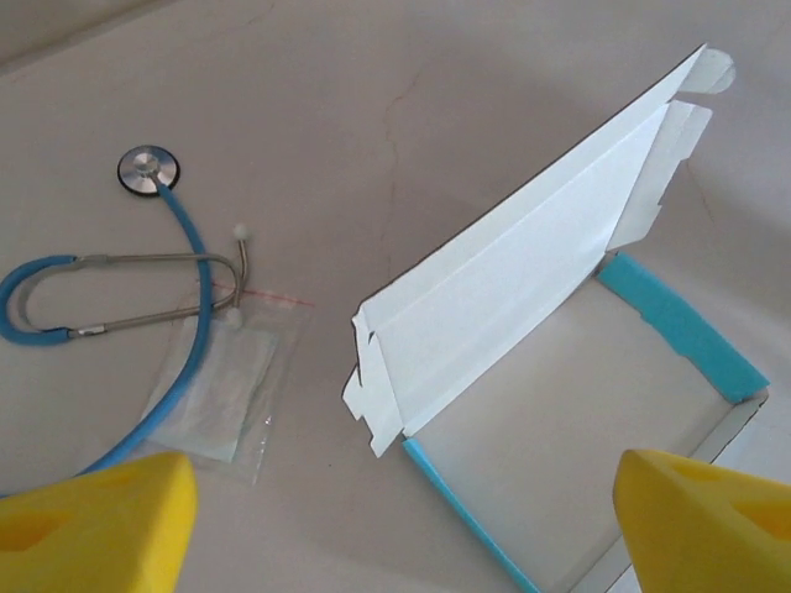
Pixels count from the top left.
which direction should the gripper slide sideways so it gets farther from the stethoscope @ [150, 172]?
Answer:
right
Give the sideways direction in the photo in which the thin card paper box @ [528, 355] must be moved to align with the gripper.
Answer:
left
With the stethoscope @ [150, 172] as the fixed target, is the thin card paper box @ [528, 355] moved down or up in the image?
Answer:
up
